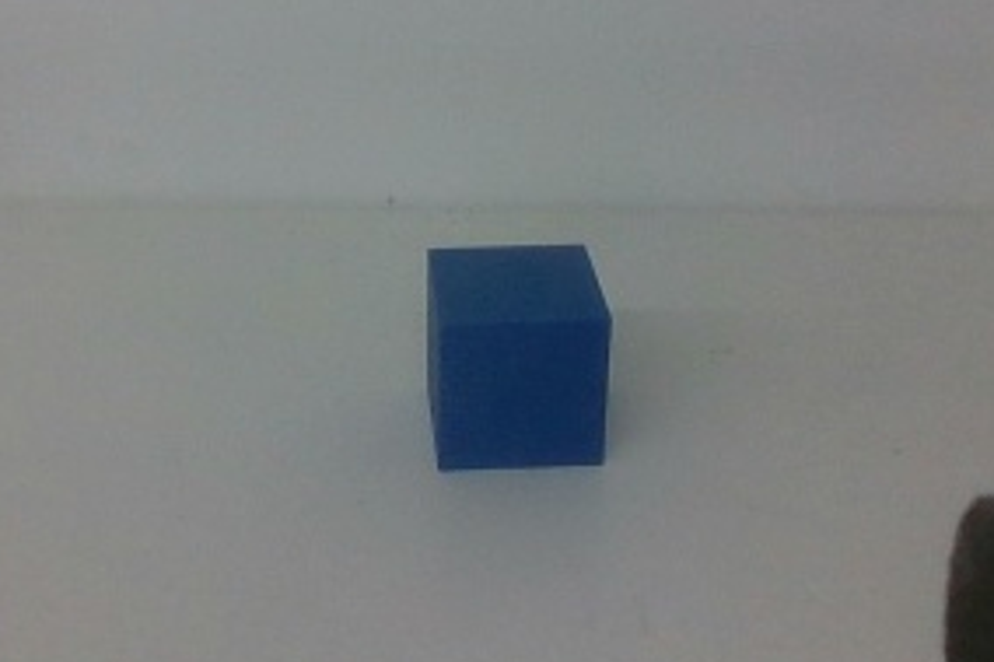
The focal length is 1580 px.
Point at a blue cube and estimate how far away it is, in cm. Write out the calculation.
Location: (516, 352)
Edges: (519, 246), (519, 467)
Size in the image = 467 - 246 = 221 px
True size ≈ 6.6 cm
Depth = focal length × true size / size in the image = 1580 × 6.6 / 221 = 47.2 cm
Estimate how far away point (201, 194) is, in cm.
63.9
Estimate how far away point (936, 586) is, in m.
0.420
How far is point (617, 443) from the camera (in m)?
0.481
